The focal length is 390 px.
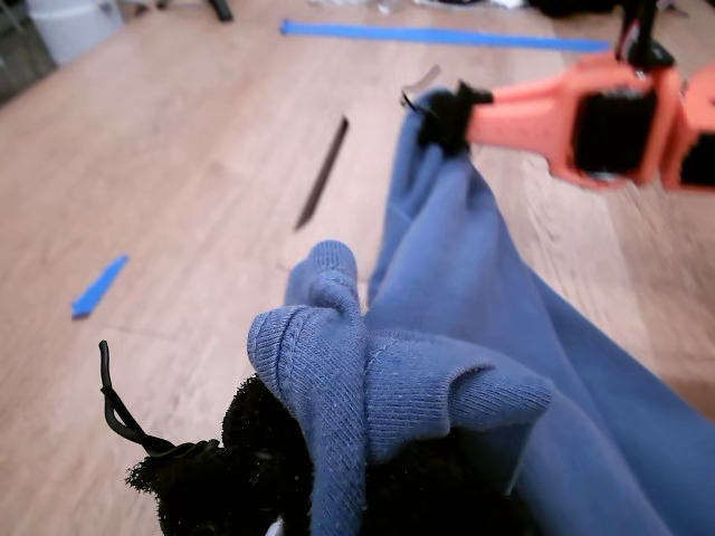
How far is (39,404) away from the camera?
0.895 ft

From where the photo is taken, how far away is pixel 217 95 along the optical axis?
55.6 centimetres

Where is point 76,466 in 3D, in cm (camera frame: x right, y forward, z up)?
(-18.0, 24.6, -12.8)

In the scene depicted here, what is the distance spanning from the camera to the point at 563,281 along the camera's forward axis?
0.317 m

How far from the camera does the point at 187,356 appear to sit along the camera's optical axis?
292 mm

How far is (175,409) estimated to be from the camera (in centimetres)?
26.7

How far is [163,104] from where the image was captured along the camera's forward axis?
549mm

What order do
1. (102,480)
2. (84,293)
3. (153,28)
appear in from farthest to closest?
(153,28) → (84,293) → (102,480)

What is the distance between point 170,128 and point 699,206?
0.597 meters

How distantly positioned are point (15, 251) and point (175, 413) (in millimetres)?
259

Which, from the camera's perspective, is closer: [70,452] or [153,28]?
[70,452]

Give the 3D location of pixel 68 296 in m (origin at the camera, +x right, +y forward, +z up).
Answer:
(-0.250, 0.334, -0.027)

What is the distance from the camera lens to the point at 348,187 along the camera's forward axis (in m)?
0.407

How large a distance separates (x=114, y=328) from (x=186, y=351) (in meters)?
0.067

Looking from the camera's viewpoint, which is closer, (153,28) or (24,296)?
(24,296)

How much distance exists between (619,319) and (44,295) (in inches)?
18.58

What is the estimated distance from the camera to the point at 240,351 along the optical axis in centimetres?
29.2
